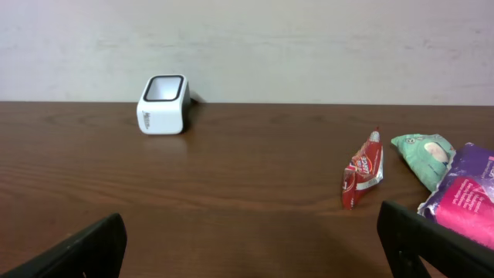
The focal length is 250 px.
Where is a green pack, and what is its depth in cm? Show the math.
Pixel: (428, 151)
Edges: (410, 167), (445, 139)
Span in the image = √((445 − 410)² + (167 − 139)²) = 45 px
Real span ≈ 6.8 cm
Distance = focal length × real span / span in the image = 250 × 6.8 / 45 = 37.8 cm
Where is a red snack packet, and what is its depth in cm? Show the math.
Pixel: (363, 174)
Edges: (351, 161), (377, 181)
Span in the image = √((377 − 351)² + (181 − 161)²) = 33 px
Real span ≈ 4.5 cm
Distance = focal length × real span / span in the image = 250 × 4.5 / 33 = 34.1 cm
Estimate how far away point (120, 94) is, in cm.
63.7
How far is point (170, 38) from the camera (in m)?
0.551
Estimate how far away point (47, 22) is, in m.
0.561
